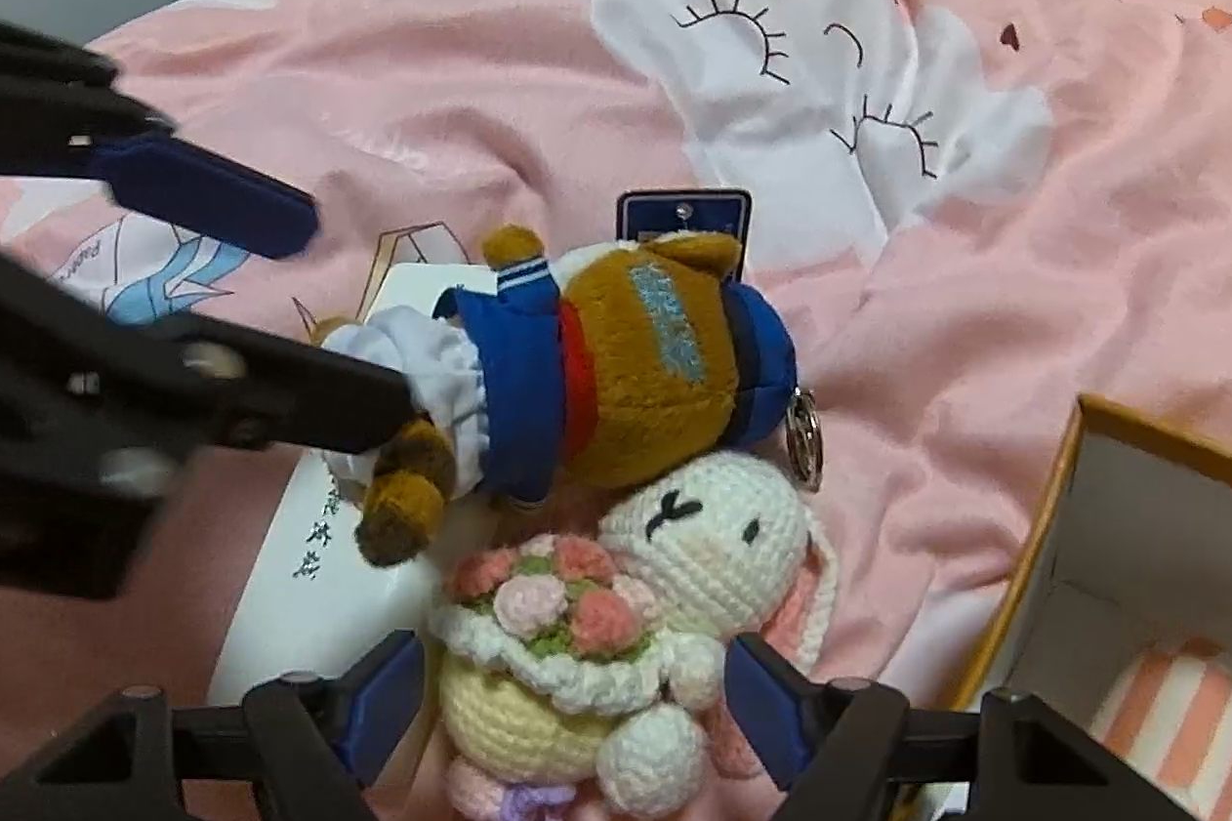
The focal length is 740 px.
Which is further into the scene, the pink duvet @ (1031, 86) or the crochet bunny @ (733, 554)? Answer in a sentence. Ranking the pink duvet @ (1031, 86) and the crochet bunny @ (733, 554) by depth, the farther comes out as the pink duvet.
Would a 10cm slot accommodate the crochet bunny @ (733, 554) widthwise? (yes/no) Yes.
